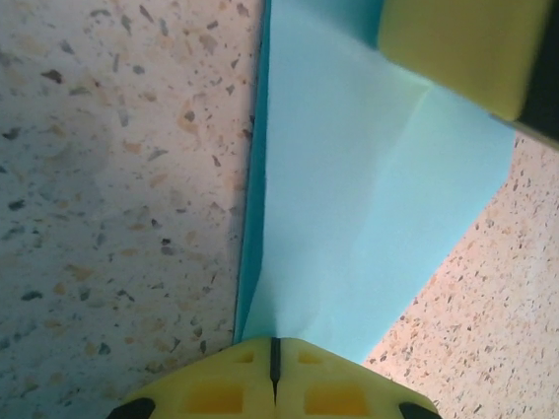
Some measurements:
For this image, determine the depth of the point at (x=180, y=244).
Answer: 77 mm
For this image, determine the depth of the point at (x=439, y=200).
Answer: 122 mm
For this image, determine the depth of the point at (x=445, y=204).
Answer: 123 mm
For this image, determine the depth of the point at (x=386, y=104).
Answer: 101 mm
